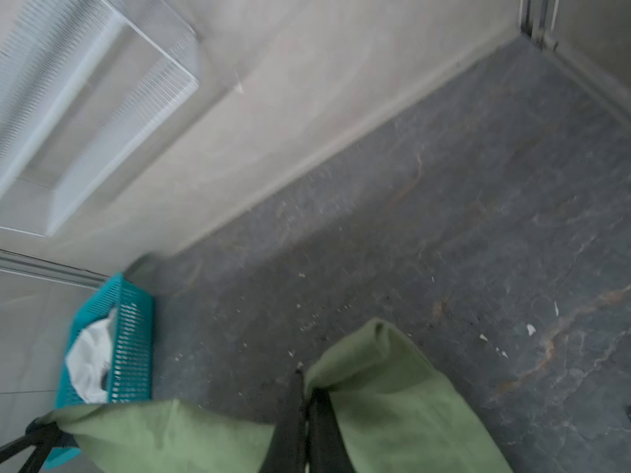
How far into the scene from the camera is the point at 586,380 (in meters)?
0.269

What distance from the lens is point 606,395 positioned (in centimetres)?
25.9

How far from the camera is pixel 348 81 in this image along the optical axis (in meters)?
0.467

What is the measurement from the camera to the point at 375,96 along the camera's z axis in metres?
0.499

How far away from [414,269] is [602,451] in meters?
0.238

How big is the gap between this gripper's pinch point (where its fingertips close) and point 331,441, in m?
0.031

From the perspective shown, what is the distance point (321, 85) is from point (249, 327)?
44.1 centimetres

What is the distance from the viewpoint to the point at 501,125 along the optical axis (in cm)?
40.2

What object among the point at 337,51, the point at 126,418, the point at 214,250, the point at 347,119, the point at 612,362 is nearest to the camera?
the point at 126,418

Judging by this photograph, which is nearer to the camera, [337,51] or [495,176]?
[495,176]

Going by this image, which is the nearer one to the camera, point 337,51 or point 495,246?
point 495,246

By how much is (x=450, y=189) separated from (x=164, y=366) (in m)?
0.693

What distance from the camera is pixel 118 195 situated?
0.582 metres

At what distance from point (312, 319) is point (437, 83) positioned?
45.6 cm

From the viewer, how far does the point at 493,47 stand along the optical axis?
451 millimetres

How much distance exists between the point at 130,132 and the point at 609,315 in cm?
63.5

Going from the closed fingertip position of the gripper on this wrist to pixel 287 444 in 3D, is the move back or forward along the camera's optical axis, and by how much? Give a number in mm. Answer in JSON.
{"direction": "back", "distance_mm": 31}

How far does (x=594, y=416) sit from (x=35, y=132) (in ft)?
2.364

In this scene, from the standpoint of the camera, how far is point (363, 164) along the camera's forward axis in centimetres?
51.4

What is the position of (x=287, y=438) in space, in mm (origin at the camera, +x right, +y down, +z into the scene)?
(-7, 47, 65)

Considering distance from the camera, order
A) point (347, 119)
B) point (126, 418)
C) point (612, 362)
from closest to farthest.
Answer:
point (126, 418)
point (612, 362)
point (347, 119)

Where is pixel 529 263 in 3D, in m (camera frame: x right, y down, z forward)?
(0.263, 0.031, 0.327)

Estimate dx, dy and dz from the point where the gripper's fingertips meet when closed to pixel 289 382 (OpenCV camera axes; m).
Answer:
(-0.043, 0.174, 0.342)

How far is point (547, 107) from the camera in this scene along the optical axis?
0.377 metres

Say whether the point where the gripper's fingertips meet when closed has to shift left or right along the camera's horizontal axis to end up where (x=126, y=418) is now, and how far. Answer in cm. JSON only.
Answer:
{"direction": "left", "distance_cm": 16.4}

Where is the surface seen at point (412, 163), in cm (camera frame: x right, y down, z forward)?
(16.7, -11.7, 45.8)

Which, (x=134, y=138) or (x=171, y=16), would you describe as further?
(x=134, y=138)
